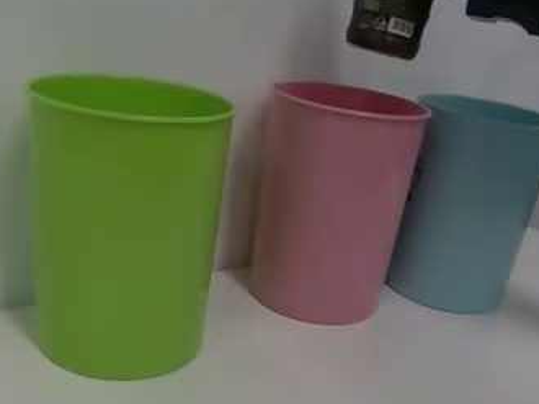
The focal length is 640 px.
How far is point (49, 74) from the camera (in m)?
0.517
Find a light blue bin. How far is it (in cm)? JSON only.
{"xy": [477, 184], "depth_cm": 62.0}
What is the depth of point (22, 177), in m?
0.546
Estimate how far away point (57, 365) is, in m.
0.512
